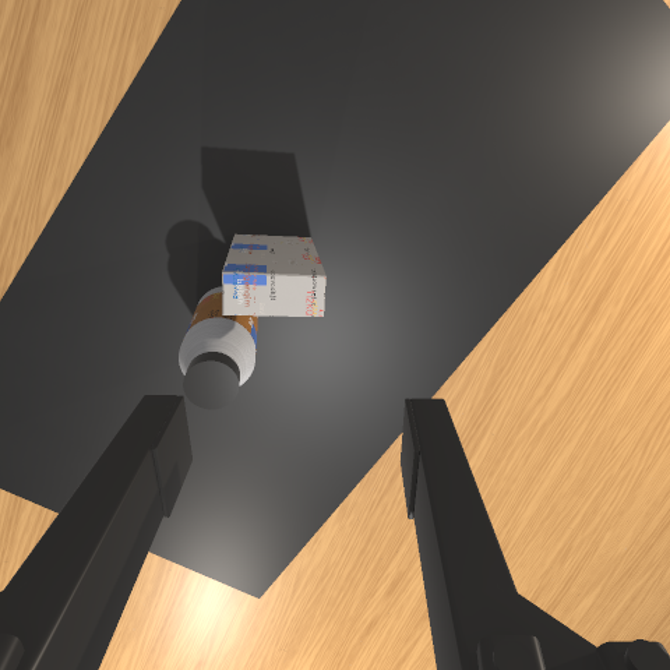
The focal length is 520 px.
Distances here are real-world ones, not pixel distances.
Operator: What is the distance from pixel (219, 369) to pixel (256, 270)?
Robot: ~58 mm.
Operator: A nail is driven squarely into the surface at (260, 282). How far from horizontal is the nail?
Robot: ~89°.
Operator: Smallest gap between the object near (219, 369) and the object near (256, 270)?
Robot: ~16 mm.
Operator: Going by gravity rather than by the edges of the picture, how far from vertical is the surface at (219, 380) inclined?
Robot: ~90°.
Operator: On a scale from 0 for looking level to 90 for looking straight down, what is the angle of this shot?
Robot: ~68°.
